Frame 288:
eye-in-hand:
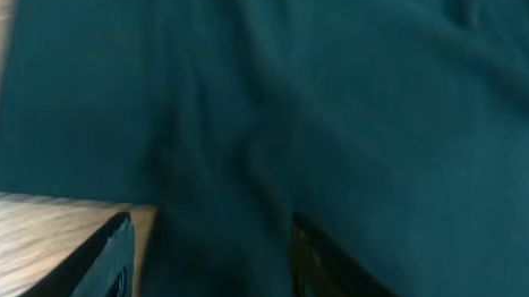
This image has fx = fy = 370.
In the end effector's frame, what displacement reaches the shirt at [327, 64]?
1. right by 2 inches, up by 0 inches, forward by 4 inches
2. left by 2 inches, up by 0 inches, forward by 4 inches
1
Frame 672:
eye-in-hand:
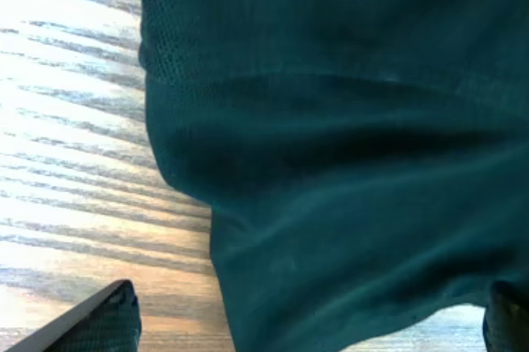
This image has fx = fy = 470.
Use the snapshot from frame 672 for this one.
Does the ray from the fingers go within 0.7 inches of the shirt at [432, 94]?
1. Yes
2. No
2
